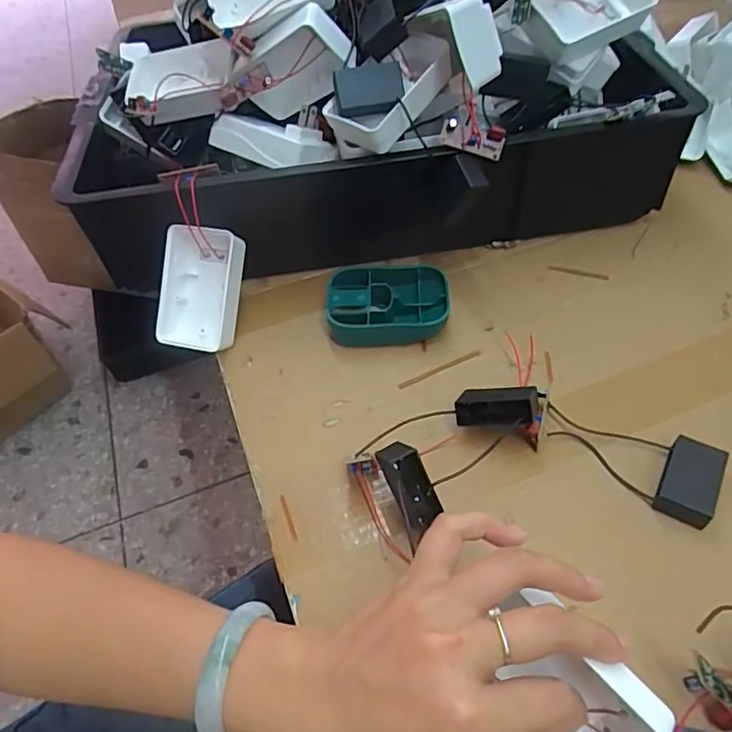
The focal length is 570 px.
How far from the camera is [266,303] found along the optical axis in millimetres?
481

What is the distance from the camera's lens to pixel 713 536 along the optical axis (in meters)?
0.33

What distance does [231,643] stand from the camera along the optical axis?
0.26 metres

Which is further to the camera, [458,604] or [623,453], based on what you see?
[623,453]

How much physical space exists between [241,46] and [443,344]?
26.5 centimetres

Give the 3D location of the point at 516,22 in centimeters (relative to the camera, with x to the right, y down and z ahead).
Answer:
(11.8, -27.0, 45.0)

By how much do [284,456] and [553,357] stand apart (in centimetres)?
20.8

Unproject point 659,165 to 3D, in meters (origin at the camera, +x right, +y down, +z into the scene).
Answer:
(0.239, -0.163, 0.466)

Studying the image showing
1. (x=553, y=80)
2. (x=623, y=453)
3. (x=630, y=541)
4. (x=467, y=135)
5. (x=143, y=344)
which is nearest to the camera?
(x=630, y=541)

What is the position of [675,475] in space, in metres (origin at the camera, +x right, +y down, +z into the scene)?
(0.183, 0.065, 0.338)

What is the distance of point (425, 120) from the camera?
0.45m

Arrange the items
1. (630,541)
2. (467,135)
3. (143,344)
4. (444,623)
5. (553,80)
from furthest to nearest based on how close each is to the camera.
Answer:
(143,344) > (553,80) > (467,135) > (630,541) > (444,623)

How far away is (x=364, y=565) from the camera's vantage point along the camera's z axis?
330mm

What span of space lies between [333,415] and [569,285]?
0.23 metres

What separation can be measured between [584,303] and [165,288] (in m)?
0.33

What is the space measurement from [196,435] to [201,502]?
165 millimetres

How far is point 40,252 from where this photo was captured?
1.43m

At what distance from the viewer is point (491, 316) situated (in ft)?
1.48

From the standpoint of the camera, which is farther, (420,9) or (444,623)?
(420,9)

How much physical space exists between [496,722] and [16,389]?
4.405ft

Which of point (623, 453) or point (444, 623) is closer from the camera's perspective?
point (444, 623)

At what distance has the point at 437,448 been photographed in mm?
379

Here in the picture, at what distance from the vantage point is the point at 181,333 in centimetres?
44.7
